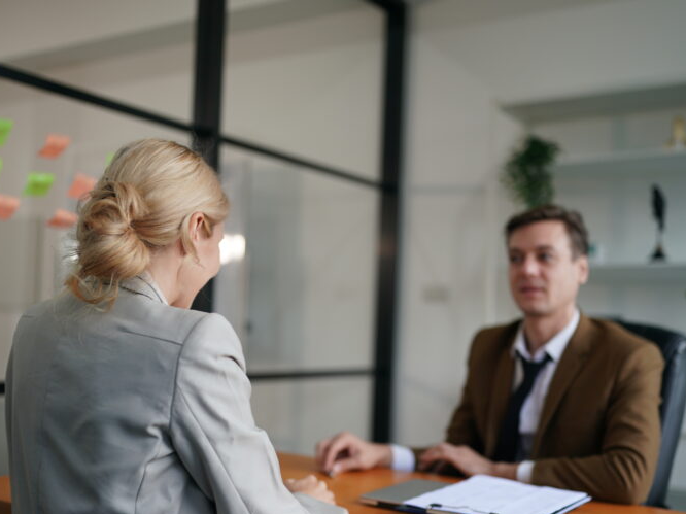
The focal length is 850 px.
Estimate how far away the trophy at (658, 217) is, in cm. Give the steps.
Opposite edges: (659, 185), (658, 262)
True span ≈ 31.3 cm
Span in pixels = √((659 − 658)² + (262 − 185)²) = 77 px
Distance = focal length × true span / span in pixels = 850 × 31.3 / 77 = 345.5 cm
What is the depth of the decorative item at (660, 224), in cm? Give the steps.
Opposite edges: (658, 185), (657, 262)
True span ≈ 31.5 cm
Span in pixels = √((658 − 657)² + (262 − 185)²) = 77 px
Distance = focal length × true span / span in pixels = 850 × 31.5 / 77 = 347.7 cm
